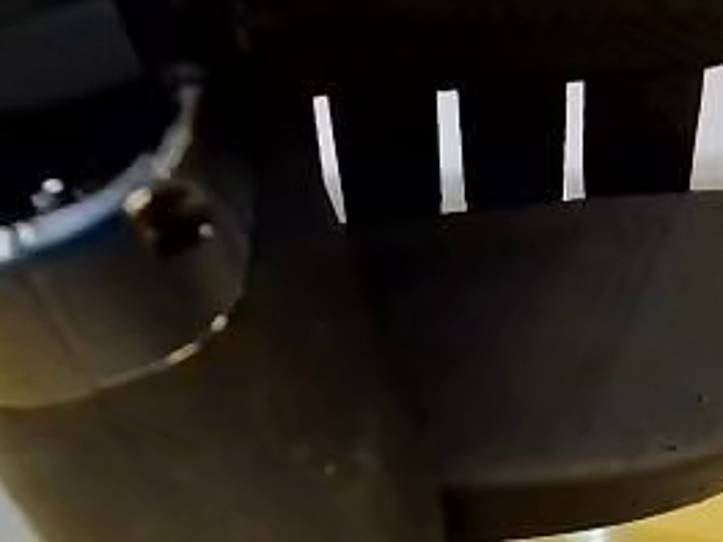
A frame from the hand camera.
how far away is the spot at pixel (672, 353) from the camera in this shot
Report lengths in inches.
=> 3 inches
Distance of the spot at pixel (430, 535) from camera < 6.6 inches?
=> yes
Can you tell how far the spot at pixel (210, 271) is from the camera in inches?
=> 2 inches
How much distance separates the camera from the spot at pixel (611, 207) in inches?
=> 3 inches
